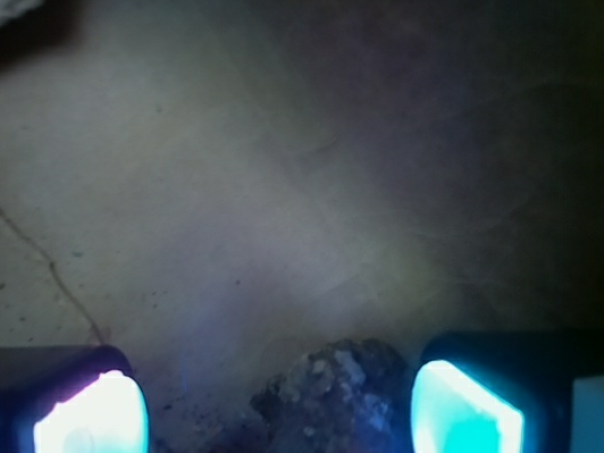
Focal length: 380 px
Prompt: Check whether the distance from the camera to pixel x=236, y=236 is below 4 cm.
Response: No.

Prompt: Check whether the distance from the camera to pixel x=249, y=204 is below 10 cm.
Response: Yes.

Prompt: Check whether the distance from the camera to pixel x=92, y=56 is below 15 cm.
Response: Yes.

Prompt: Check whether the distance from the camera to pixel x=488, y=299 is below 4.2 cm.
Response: No.

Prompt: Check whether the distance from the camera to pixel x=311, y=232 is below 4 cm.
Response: No.

